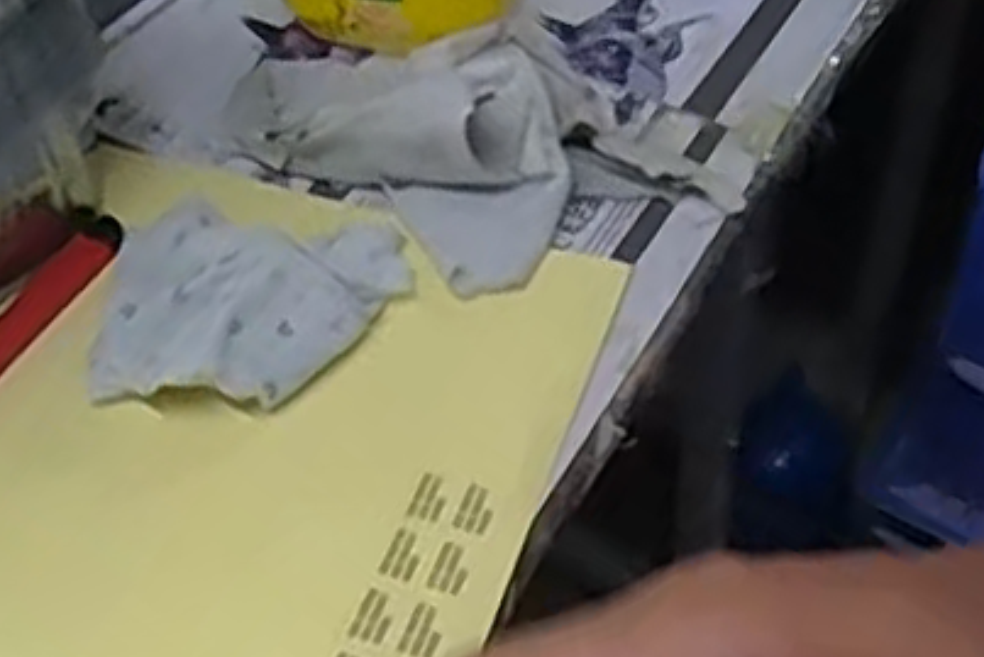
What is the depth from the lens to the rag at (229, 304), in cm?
44.7
